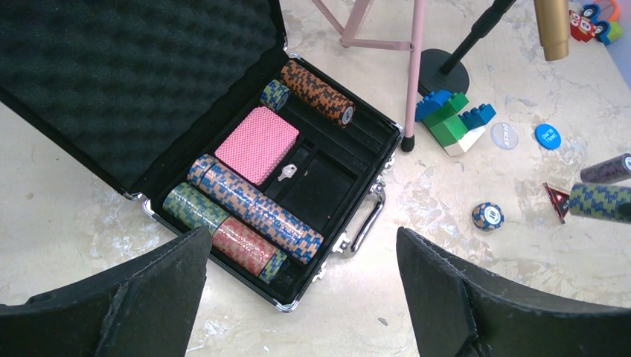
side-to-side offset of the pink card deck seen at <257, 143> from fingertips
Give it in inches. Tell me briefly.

Something like 2.9 inches left.

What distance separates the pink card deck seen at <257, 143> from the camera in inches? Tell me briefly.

The pink card deck seen at <257, 143> sits about 16.4 inches away.

